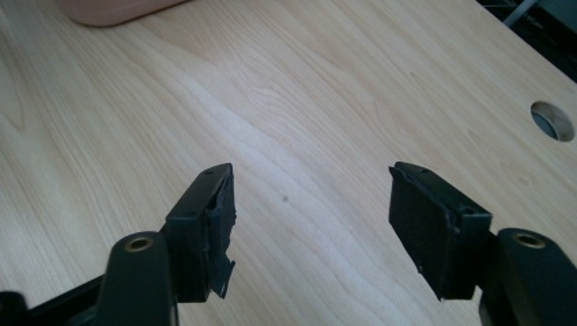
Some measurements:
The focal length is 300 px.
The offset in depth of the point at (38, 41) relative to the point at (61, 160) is three centimetres.
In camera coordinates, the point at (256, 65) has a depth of twenty-five centimetres.
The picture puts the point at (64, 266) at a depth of sixteen centimetres.
